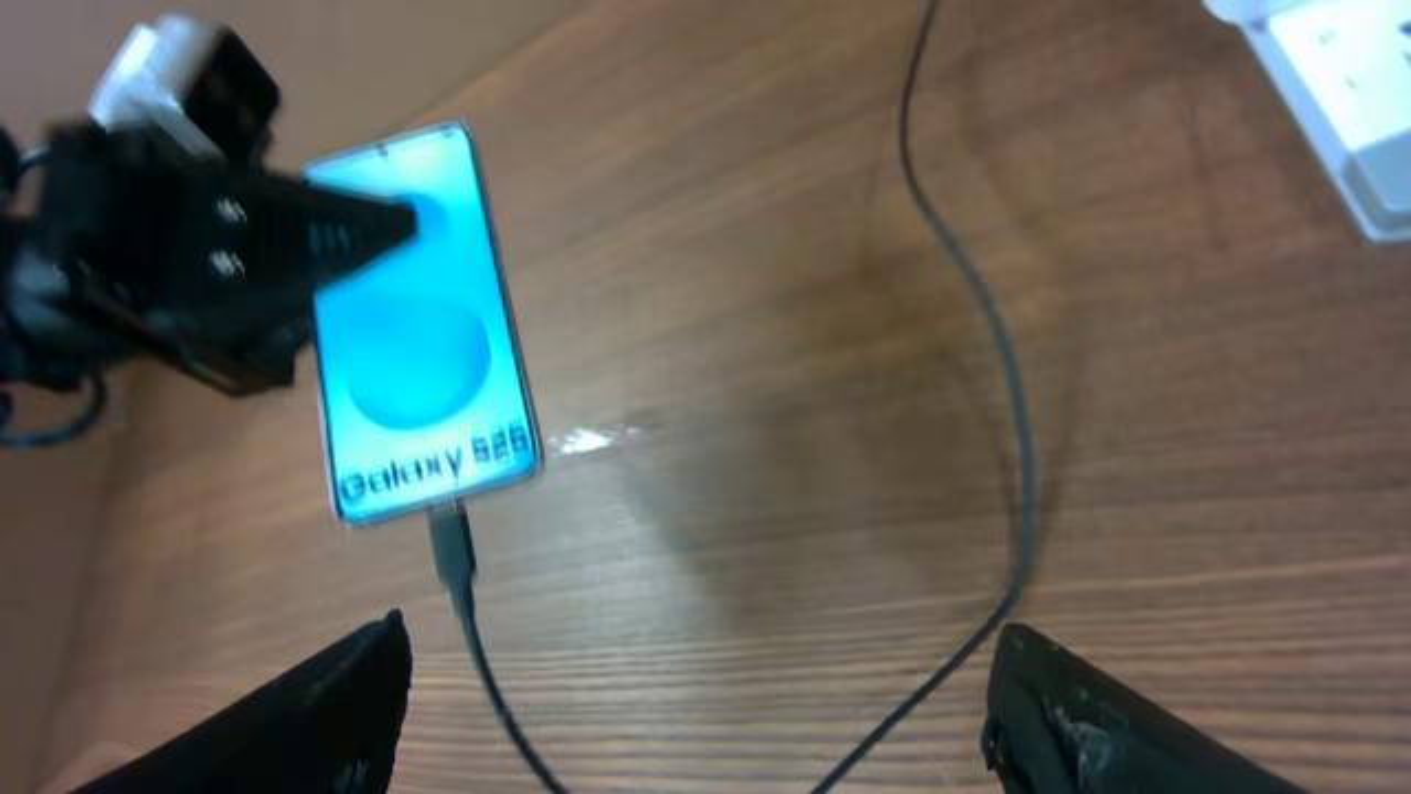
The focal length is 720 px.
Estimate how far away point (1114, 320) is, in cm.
31.1
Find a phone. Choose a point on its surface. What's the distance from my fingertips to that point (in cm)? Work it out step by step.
Where the fingertips would meet: pixel (697, 657), depth ≈ 9.5 cm
Phone: pixel (428, 406), depth ≈ 23.8 cm
Forward = object depth - fingertip depth = 23.8 - 9.5 = 14.3 cm
Right of the fingertips ≈ -9.0 cm
Down from the fingertips ≈ -3.1 cm
Distance = √(forward² + right² + down²) = √(14.3² + (-9.0)² + (-3.1)²) = 17.2 cm
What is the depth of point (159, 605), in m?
0.684
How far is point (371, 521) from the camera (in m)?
0.231
